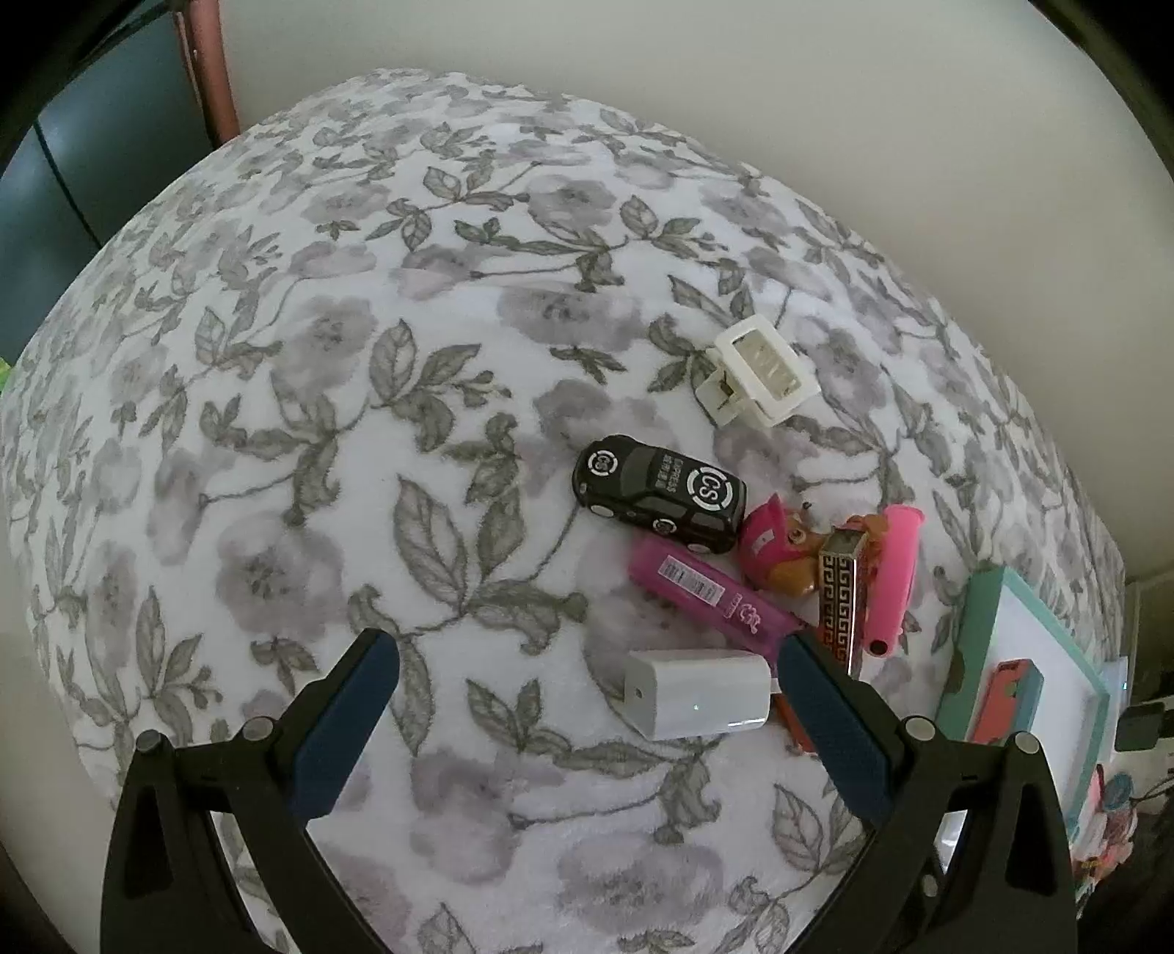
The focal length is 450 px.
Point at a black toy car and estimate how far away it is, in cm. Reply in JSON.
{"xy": [674, 494], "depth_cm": 16.8}
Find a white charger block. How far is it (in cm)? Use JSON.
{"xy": [679, 693], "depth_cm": 13.1}
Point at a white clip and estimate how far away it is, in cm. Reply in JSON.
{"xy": [760, 379], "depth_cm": 19.9}
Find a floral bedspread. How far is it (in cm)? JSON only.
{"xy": [307, 409], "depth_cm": 18.8}
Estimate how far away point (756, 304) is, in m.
0.244
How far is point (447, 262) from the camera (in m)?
0.229
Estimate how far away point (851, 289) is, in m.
0.269
